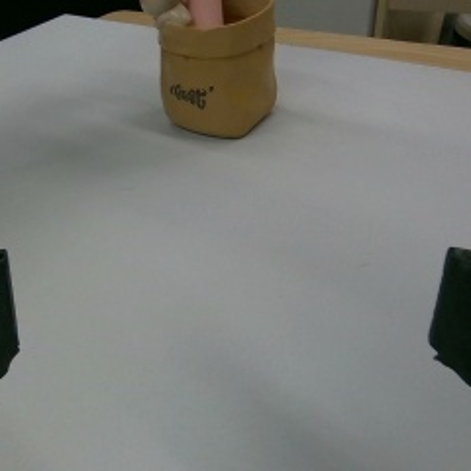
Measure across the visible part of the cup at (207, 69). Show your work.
Actual span ≈ 7.6 cm
Edge pixels: (161, 69), (273, 69)
Apparent span = 273 − 161 = 112 px
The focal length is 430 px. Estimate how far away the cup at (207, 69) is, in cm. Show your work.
Distance = focal length × actual span / apparent span = 430 × 7.6 / 112 = 29.2 cm
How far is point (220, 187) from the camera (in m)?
0.261
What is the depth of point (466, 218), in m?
0.208
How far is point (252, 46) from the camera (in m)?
0.264
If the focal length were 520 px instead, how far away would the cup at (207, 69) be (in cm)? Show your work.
Distance = focal length × actual span / apparent span = 520 × 7.6 / 112 = 35.3 cm
